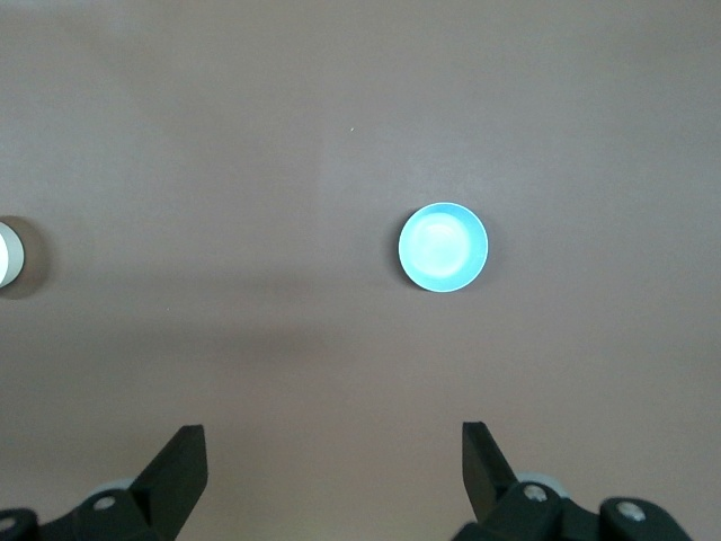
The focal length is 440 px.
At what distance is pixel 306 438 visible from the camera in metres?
0.659

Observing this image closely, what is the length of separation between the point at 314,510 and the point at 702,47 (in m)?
0.877

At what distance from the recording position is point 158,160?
0.610 meters

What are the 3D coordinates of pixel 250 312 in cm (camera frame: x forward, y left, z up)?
(63.6, 16.4, -5.9)

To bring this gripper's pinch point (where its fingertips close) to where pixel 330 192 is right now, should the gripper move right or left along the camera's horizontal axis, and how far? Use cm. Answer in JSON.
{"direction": "left", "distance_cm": 3.6}

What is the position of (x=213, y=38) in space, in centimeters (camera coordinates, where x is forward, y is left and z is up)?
(59.3, 20.6, 32.0)

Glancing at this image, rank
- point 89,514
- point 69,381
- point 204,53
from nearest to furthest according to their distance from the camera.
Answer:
point 89,514
point 204,53
point 69,381

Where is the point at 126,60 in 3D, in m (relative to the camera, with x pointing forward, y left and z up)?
(0.595, 0.326, 0.292)

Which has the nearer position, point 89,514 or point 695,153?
point 89,514

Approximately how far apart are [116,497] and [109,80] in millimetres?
655

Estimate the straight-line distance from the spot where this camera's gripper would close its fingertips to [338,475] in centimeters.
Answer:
56.2

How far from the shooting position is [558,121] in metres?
0.611

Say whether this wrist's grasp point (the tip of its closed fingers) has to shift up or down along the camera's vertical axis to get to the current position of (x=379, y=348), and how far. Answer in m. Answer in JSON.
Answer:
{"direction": "down", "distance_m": 0.053}

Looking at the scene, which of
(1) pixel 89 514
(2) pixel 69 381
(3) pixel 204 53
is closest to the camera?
(1) pixel 89 514

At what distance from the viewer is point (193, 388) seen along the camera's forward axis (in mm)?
648

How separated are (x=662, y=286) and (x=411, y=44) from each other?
0.506 metres

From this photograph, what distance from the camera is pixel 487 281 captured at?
2.085 feet

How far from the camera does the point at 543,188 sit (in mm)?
622

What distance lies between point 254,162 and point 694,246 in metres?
0.650

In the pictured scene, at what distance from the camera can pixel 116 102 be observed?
601 millimetres

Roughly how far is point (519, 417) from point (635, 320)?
8.86 inches

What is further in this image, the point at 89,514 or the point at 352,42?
the point at 352,42

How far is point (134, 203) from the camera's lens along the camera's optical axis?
617mm

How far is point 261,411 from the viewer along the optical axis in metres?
0.653

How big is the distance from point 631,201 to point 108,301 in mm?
773

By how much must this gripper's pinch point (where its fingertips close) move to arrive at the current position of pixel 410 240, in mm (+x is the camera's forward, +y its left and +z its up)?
(454, -78, 104)
